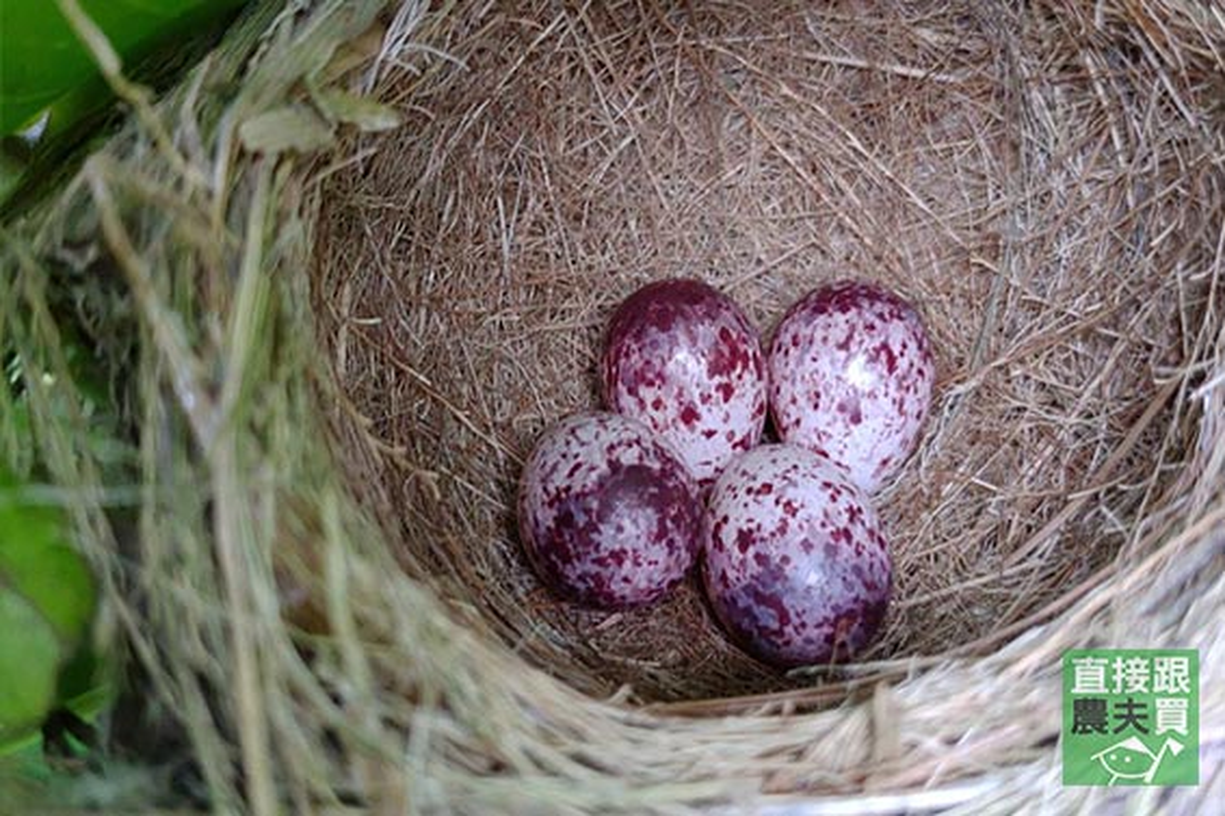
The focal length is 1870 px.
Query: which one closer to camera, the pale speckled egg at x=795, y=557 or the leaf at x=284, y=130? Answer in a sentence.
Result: The leaf sits closer.
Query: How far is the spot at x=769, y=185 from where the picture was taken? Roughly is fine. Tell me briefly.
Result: Depth: 21 centimetres.
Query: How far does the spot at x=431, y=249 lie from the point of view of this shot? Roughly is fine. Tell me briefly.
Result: About 20 centimetres.
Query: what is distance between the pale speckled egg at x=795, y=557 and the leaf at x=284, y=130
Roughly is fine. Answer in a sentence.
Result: My estimate is 6 centimetres.
